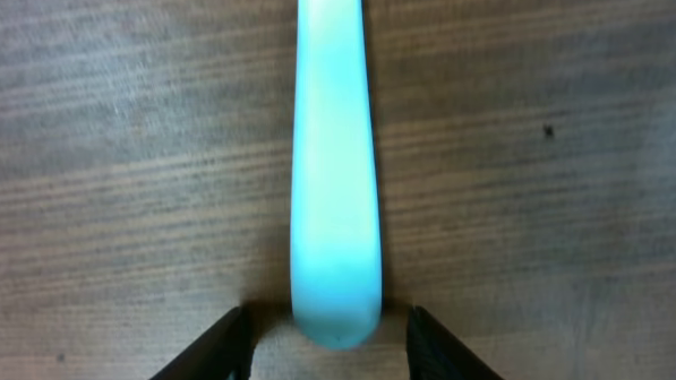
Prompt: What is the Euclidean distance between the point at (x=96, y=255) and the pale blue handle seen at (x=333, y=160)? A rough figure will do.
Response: 7 cm

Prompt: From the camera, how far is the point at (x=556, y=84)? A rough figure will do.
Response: 9 cm

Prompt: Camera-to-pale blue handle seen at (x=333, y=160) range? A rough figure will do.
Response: 8 cm

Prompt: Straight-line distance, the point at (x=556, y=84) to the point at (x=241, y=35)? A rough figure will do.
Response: 7 cm

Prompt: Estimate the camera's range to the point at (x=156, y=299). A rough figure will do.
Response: 10 cm

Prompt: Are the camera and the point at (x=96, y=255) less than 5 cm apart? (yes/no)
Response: no

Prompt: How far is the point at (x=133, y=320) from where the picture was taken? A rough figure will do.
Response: 10 cm

